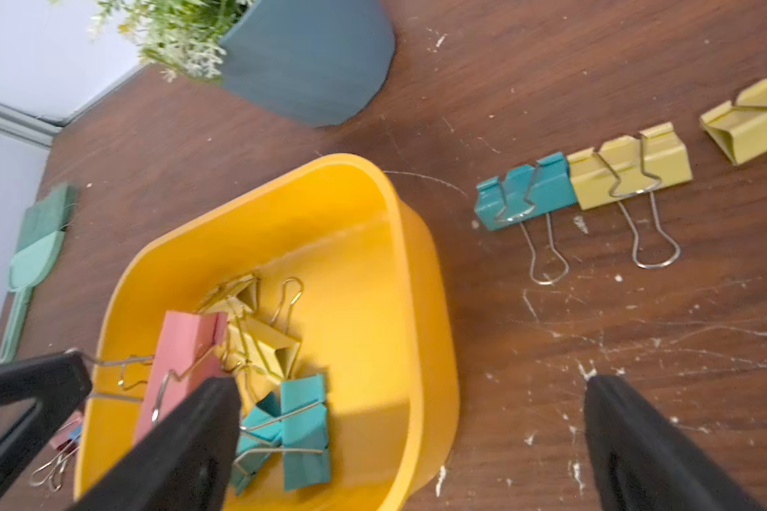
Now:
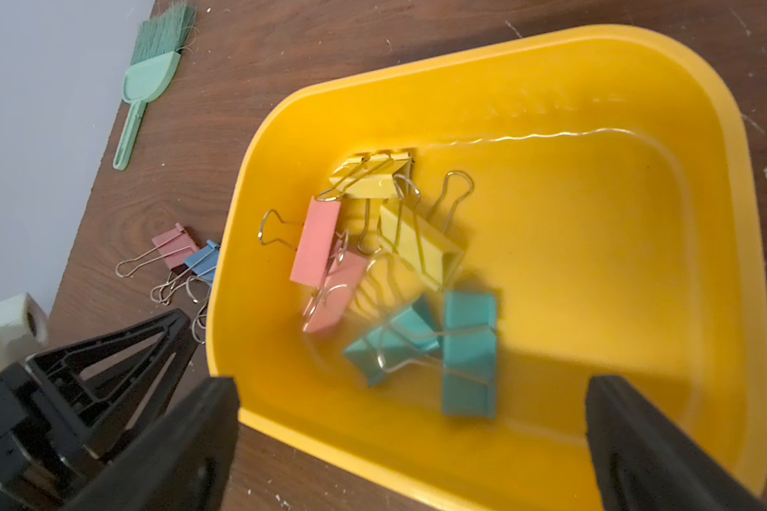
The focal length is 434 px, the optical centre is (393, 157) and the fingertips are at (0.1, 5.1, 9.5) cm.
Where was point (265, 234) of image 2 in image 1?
[127, 379]
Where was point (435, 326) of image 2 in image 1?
[275, 415]
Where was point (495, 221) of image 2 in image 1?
[318, 311]
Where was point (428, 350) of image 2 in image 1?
[277, 440]
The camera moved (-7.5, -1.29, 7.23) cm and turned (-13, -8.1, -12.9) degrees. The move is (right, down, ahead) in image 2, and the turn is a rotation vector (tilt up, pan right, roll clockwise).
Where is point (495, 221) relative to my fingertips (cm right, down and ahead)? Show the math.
In image 1: (318, 311)
Lens distortion: small
Corrected for the turn = (318, 311) rotated by (13, 8.1, 12.9) degrees = (362, 193)
Shift in x = 362 - 495 = -133 px
Pixels from centre = 362 - 393 = -31 px
Depth = (focal length * move right - pixels from centre * move ahead) / shift = (434 * (-7.5) - (-31) * 7.23) / (-133) = (-3255 - (-224.13)) / (-133) = -3030.87 / (-133) = 22.8 cm
Right of the camera ≈ 5.4 cm
Down from the camera ≈ 3.1 cm
Offset = (right, down, depth) - fingertips = (5.4, 3.1, 22.8) - (0.1, 5.1, 9.5) = (5.3, -2.0, 13.3) cm
Would closing now pinch that exact spot? no
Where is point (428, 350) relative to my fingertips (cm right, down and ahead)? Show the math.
In image 1: (277, 440)
Lens distortion: small
Corrected for the turn = (277, 440) rotated by (13, 8.1, 12.9) degrees = (307, 289)
Shift in x = 307 - 428 = -121 px
Pixels from centre = 307 - 393 = -86 px
Depth = (focal length * move right - pixels from centre * move ahead) / shift = (434 * (-7.5) - (-86) * 7.23) / (-121) = (-3255 - (-621.78)) / (-121) = -2633.22 / (-121) = 21.8 cm
Right of the camera ≈ 1.8 cm
Down from the camera ≈ 9.1 cm
Offset = (right, down, depth) - fingertips = (1.8, 9.1, 21.8) - (0.1, 5.1, 9.5) = (1.7, 4.0, 12.3) cm
Would closing now pinch that exact spot? no
